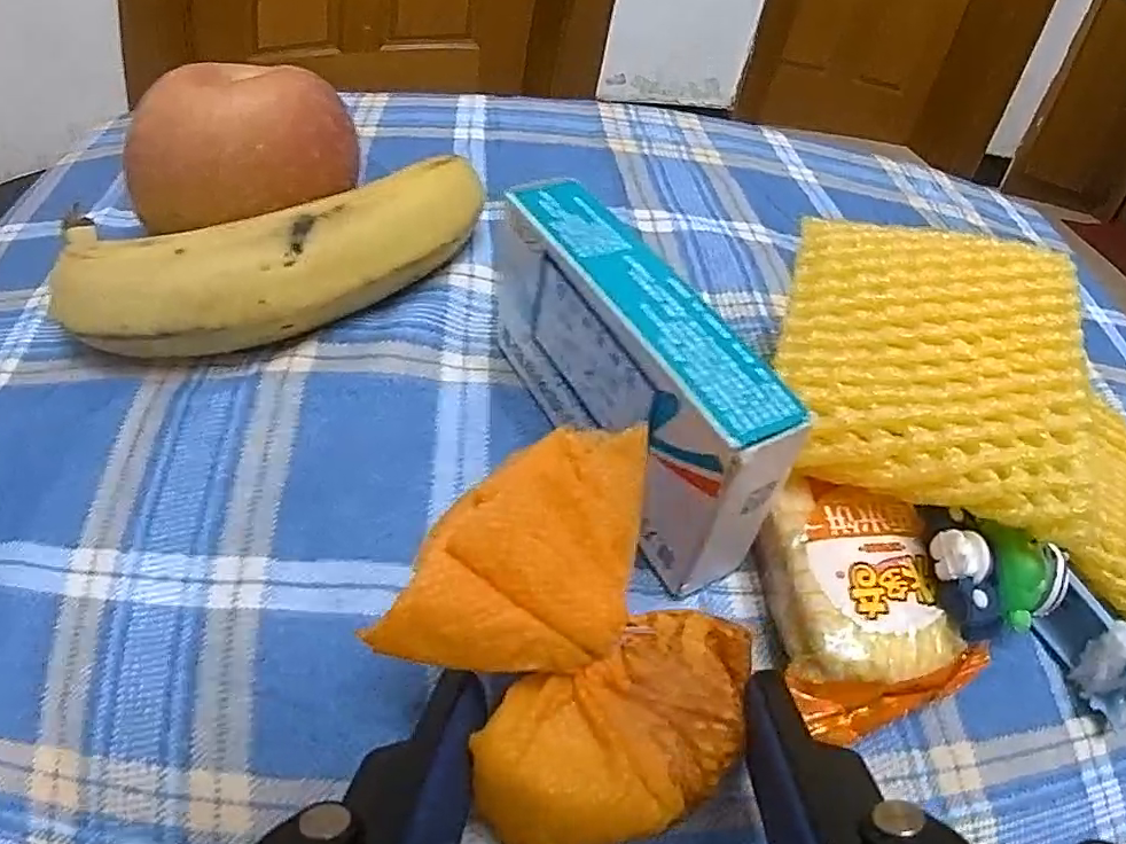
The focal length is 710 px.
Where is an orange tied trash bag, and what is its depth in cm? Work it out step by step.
Position in the image: (619, 723)
Edge pixels: (473, 488), (687, 810)
Span in pixels = sqrt((687 - 473)^2 + (810 - 488)^2) = 387 px
Actual span: about 6.2 cm
Distance from the camera = focal length * actual span / span in pixels = 710 * 6.2 / 387 = 11.4 cm
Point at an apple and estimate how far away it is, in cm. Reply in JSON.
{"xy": [225, 143], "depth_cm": 15.1}
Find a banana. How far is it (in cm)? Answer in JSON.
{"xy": [270, 278], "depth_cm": 15.3}
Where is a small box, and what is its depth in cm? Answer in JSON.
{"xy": [601, 329], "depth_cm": 13.6}
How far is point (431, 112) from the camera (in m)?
0.278
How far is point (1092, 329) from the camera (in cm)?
28.1
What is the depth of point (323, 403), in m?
0.166
